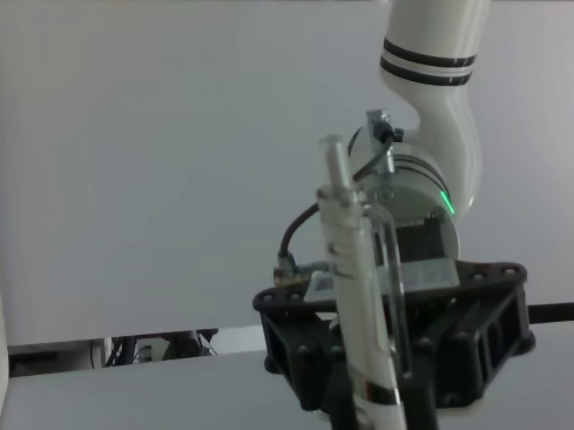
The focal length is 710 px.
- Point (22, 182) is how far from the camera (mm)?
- 793 mm
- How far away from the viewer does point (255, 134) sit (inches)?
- 32.2 in
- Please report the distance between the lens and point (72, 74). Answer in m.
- 0.760 m
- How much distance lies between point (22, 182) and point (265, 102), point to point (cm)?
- 28.5 cm
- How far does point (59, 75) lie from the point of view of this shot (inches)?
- 29.8 in
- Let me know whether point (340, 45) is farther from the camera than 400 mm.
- yep
